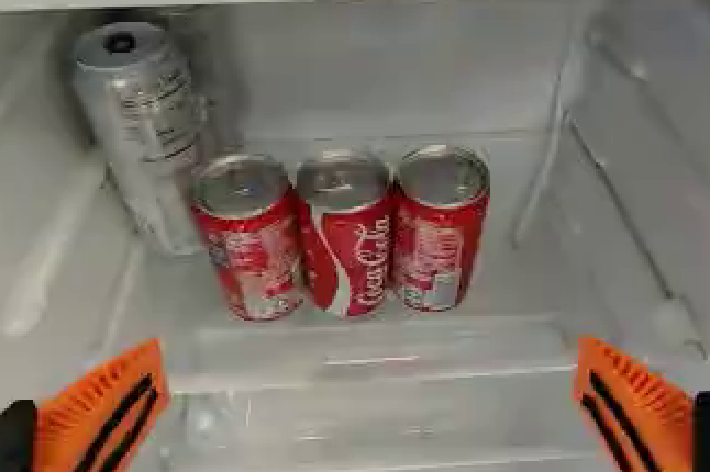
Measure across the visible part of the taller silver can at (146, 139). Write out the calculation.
Actual size ≈ 6.5 cm
Opposite edges: (106, 157), (205, 114)
Size in pixels = √((205 - 106)² + (157 - 114)²) = 108 px
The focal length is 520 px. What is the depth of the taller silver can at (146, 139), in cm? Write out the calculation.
Distance from the camera = focal length × actual size / size in pixels = 520 × 6.5 / 108 = 31.3 cm
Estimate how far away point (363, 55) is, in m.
0.477
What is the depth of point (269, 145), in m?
0.518
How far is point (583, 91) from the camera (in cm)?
47.5
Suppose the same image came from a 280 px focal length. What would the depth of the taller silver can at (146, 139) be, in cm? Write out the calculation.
Distance from the camera = focal length × actual size / size in pixels = 280 × 6.5 / 108 = 16.9 cm
